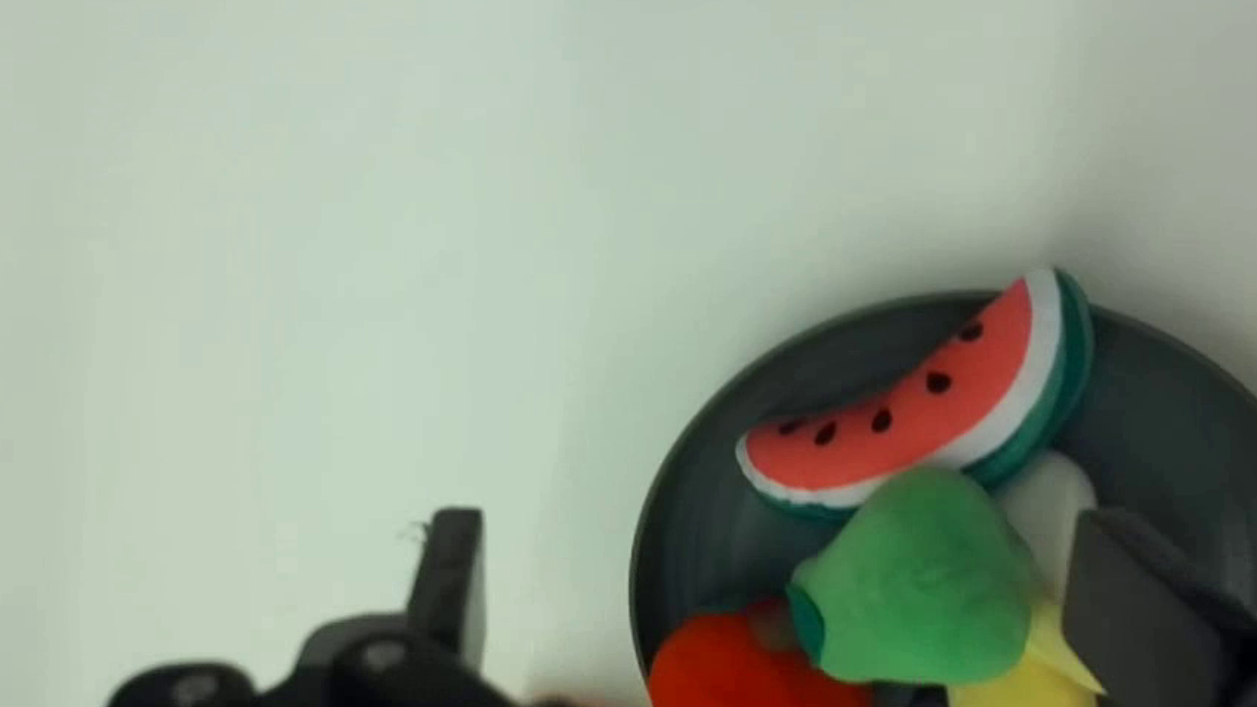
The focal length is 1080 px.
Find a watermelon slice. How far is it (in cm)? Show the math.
Position in the image: (981, 406)
Edges: (786, 505), (1090, 334)
Span in pixels = √((1090 - 786)² + (505 - 334)²) = 349 px
Real span ≈ 11.7 cm
Distance from the camera = focal length × real span / span in pixels = 1080 × 11.7 / 349 = 36.2 cm
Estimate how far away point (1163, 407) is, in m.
0.40
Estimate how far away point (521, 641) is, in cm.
49.7
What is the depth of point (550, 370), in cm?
45.9
